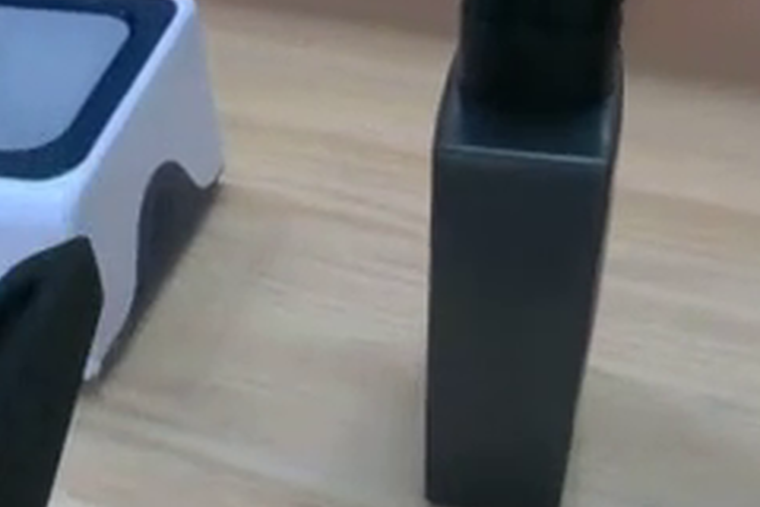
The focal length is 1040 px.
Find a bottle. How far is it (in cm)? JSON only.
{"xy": [530, 115], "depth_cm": 19.4}
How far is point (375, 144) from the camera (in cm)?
39.6
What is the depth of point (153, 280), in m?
0.335
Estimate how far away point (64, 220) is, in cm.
26.0
